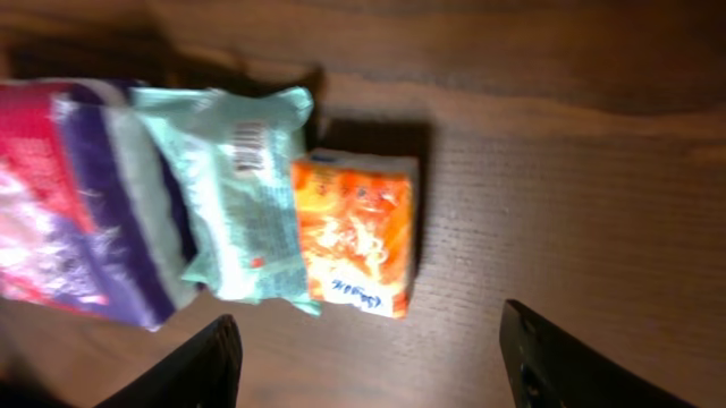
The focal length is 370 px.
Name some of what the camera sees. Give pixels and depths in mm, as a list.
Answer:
- teal packet [244,193]: 164 mm
- red-and-purple packet [68,204]: 165 mm
- small orange box [354,231]: 152 mm

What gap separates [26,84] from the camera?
0.16 m

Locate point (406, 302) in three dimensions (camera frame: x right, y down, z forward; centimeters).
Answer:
(2.1, 4.4, 16.3)

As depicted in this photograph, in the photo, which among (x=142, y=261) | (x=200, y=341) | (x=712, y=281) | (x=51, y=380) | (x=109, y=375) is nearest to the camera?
(x=200, y=341)

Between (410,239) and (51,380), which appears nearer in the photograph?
(410,239)

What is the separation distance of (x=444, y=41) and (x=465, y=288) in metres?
0.11

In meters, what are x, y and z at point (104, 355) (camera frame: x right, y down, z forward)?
(-0.243, 0.146, 0.348)

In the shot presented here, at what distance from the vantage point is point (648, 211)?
138 mm

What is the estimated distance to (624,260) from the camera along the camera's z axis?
5.86 inches

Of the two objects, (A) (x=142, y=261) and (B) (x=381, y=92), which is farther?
(A) (x=142, y=261)

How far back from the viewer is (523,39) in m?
0.13

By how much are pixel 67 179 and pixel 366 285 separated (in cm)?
13.8

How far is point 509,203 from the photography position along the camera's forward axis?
0.505 ft

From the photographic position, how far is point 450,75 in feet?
0.46

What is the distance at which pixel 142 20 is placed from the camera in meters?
0.17

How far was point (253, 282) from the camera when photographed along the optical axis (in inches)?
7.22

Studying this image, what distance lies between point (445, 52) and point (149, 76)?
14.9 centimetres

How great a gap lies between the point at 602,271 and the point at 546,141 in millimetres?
63
